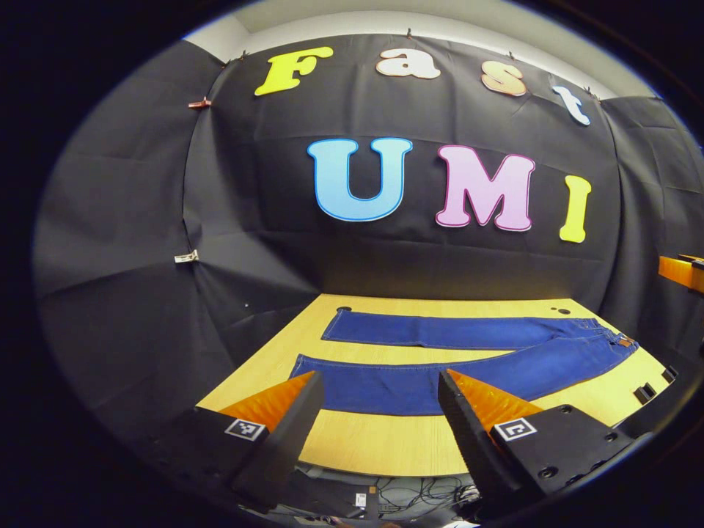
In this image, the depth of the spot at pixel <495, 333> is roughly 57 centimetres.
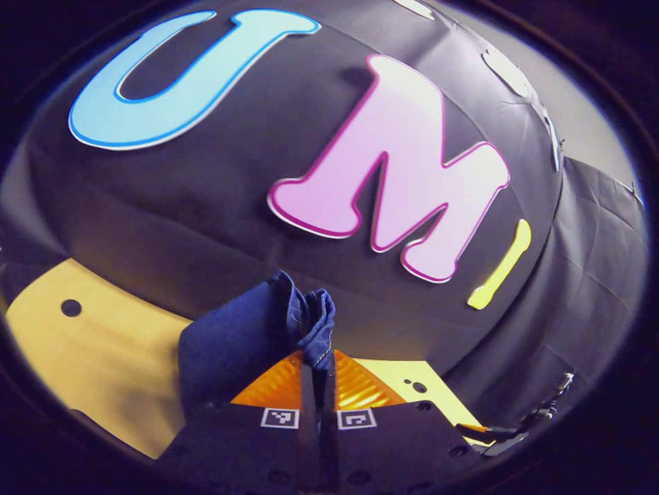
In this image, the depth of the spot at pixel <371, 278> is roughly 34 centimetres.
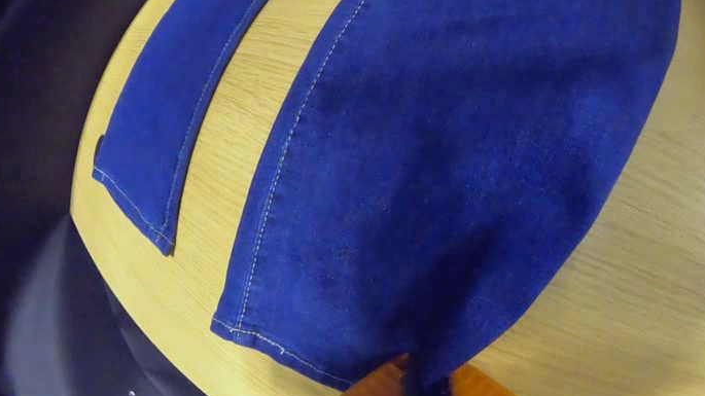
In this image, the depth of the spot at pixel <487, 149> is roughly 12 centimetres.
